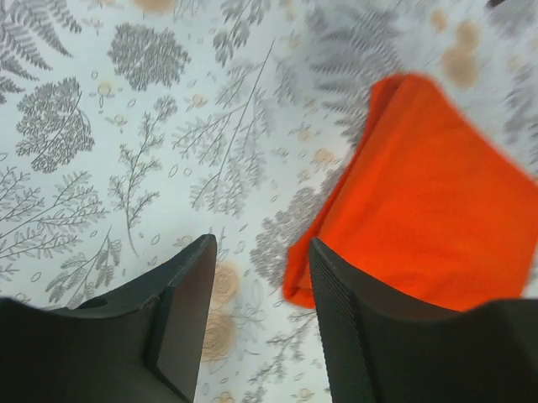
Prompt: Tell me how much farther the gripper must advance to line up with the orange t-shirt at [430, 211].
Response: 3.9 in

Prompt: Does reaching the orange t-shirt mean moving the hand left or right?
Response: right

